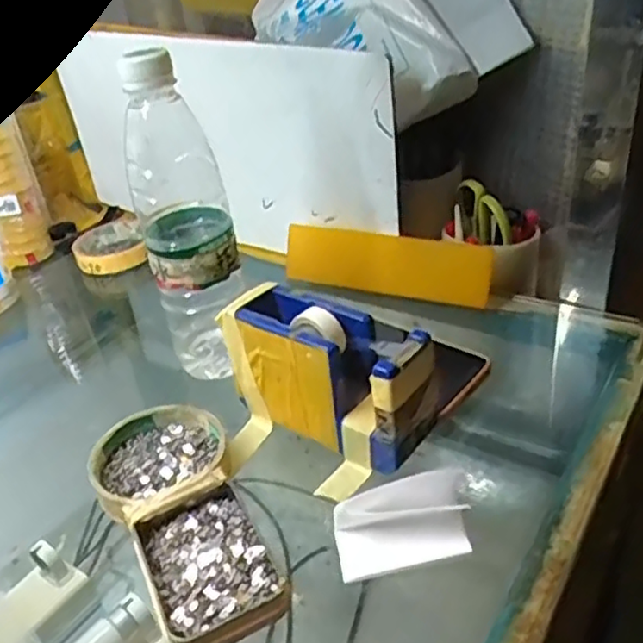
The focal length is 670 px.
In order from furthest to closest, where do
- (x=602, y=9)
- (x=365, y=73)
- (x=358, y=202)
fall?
(x=358, y=202), (x=365, y=73), (x=602, y=9)

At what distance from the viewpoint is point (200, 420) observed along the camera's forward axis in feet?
1.445

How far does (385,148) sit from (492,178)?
18.4cm

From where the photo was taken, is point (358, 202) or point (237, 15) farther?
point (237, 15)

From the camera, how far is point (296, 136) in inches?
23.27

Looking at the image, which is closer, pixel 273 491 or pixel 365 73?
pixel 365 73

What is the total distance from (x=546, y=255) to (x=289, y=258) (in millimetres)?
236

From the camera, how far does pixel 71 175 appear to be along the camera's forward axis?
812mm

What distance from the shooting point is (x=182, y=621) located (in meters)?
0.322

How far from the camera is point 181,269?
1.461ft

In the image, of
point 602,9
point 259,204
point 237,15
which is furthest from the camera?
point 237,15

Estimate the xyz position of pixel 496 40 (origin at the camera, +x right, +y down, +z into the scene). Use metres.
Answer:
(0.142, -0.228, 0.542)

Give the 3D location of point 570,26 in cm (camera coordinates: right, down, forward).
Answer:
(18.8, -22.3, 50.4)

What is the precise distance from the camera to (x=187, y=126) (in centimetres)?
43.9

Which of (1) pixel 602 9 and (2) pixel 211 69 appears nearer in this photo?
(1) pixel 602 9

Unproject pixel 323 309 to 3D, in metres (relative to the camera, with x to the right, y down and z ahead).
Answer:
(0.001, -0.007, 0.406)

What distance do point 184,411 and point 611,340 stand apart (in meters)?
0.317

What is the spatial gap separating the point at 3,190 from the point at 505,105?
0.500 metres

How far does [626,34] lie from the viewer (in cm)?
42.6

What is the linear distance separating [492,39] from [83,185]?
1.619 feet

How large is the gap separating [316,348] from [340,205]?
25.0 centimetres

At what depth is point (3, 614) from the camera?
33.4 centimetres

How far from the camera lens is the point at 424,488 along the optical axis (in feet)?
1.169
